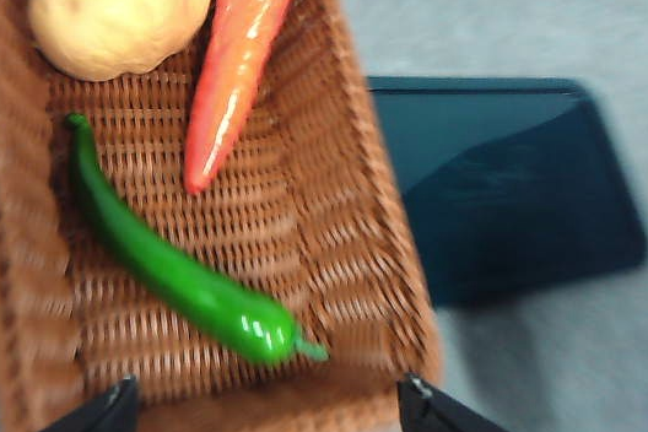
Query: Does the gripper lie to the left of the wicker basket seen at (372, 249)?
Result: Yes
Query: So, the green pepper or the potato, which would you say is closer to the gripper's fingertips?
Result: The green pepper
Query: Against the wicker basket seen at (372, 249), is the carrot positioned right or left in this shot?
Result: Left
